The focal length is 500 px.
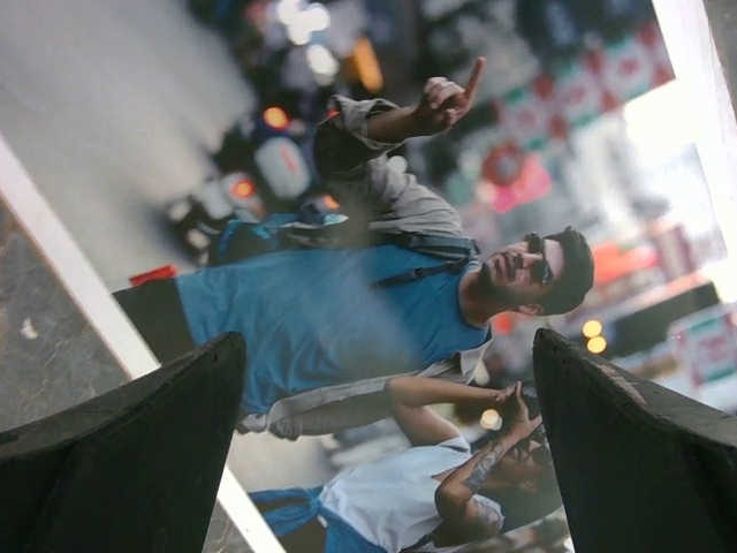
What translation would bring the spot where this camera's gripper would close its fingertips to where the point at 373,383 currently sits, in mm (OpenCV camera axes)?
(-3, 33, 97)

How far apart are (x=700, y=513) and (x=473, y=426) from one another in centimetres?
18.7

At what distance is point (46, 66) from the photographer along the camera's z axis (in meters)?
0.213

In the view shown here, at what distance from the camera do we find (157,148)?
22.0 cm

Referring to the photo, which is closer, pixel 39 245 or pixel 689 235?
pixel 689 235

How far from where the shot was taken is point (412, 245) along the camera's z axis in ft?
0.732

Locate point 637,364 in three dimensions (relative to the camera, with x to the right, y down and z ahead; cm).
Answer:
(12.7, 4.2, 22.9)

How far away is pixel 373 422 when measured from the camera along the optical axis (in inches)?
9.95

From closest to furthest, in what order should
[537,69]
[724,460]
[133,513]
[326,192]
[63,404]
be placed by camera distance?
1. [724,460]
2. [133,513]
3. [537,69]
4. [326,192]
5. [63,404]

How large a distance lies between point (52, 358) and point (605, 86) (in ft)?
0.954

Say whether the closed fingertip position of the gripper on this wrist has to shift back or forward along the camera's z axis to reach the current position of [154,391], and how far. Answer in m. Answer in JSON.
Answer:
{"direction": "back", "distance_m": 0.050}

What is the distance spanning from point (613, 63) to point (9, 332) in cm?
30.8

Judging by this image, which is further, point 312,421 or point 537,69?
point 312,421

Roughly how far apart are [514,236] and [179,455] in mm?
162

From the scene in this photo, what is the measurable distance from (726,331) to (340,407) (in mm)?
186

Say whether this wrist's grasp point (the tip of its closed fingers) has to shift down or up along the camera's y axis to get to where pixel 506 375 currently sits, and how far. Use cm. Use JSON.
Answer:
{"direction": "down", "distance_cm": 2.9}

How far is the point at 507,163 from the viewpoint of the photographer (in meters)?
0.208

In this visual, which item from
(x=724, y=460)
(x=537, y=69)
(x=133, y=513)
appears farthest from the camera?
(x=537, y=69)

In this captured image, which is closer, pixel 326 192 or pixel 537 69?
pixel 537 69

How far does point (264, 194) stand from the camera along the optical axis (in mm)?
222

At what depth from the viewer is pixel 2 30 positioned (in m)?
0.210

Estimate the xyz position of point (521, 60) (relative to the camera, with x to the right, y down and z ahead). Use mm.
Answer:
(61, -86, 195)

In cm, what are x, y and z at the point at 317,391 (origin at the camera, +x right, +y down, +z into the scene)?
(-2.5, 5.7, 25.1)

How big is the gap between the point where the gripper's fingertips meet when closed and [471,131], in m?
0.104

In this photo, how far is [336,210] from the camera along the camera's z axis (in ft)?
0.726

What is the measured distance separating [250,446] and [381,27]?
210 mm

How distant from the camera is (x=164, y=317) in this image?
0.245 metres
